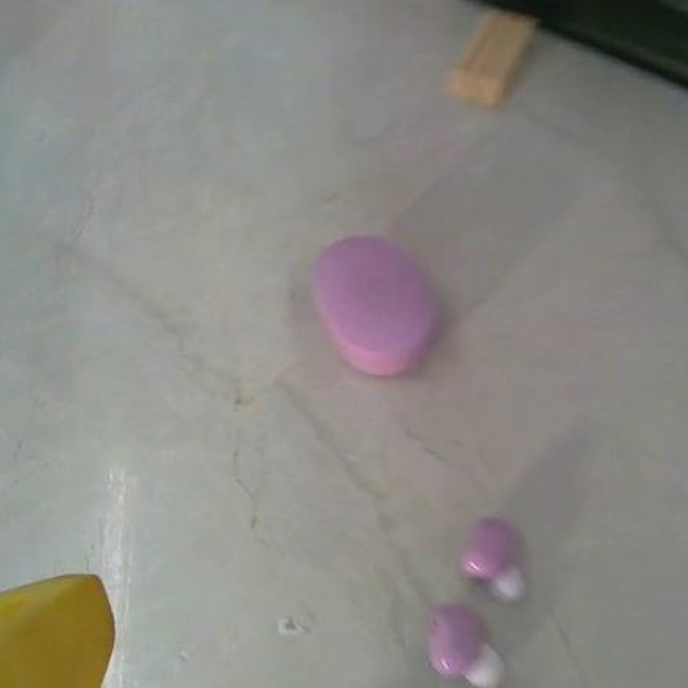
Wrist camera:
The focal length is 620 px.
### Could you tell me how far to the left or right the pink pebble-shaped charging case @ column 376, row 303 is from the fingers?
left by 1.4 cm

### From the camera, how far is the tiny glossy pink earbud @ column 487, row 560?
20.4 cm

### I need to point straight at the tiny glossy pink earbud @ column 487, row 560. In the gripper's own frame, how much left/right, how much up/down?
right by 2.5 cm, then down by 7.3 cm

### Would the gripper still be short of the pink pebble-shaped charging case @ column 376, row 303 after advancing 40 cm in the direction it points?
no

